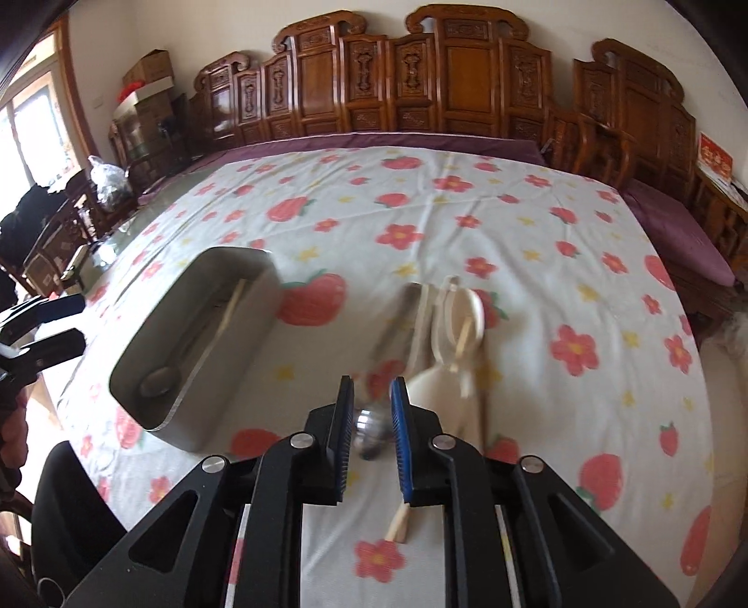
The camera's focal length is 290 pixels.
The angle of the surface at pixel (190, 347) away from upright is 89°.
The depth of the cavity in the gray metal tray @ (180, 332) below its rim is 5.3 cm.
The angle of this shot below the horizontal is 48°.
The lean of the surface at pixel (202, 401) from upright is 2°.
